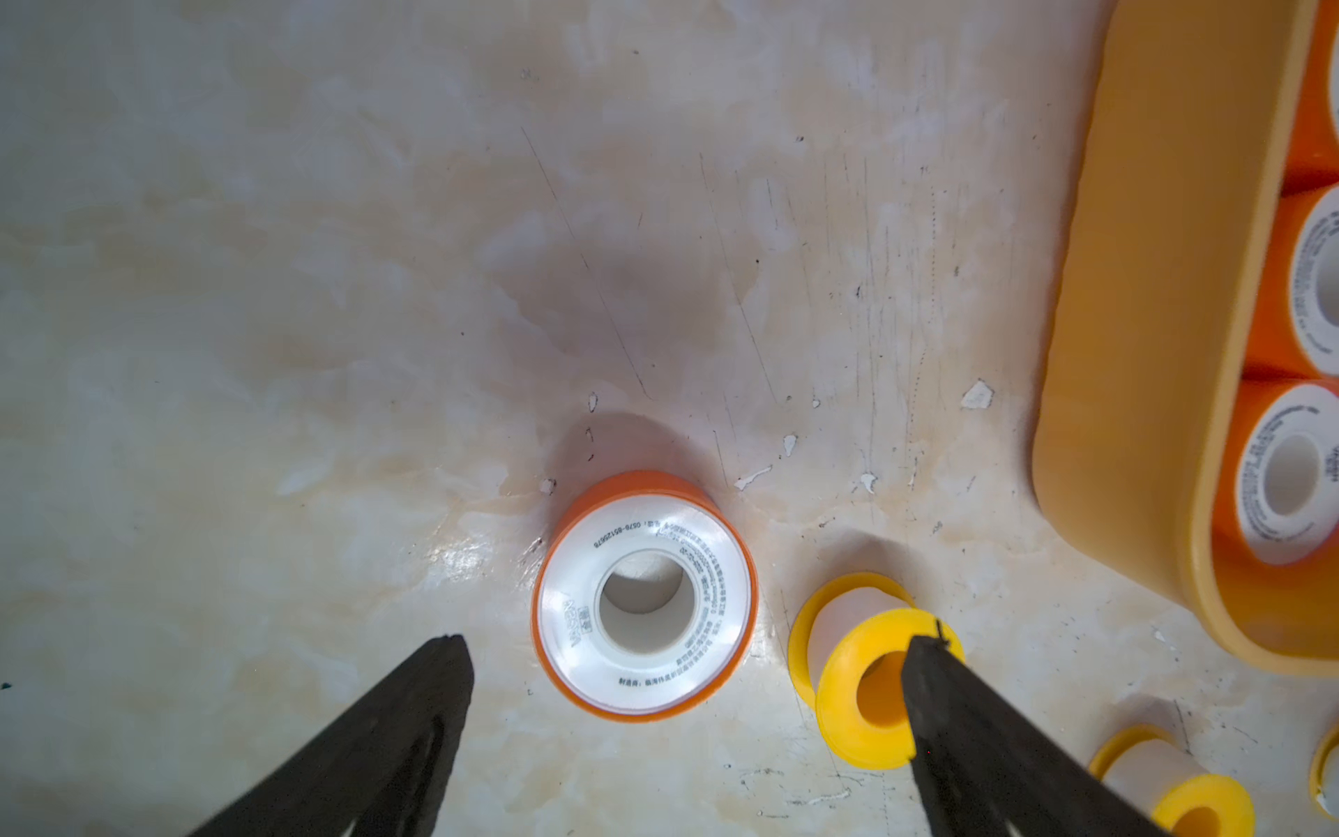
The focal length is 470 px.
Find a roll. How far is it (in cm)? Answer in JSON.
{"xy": [644, 608], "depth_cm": 16.8}
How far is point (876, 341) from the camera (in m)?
0.17
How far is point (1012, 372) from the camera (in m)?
0.18
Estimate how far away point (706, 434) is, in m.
0.17
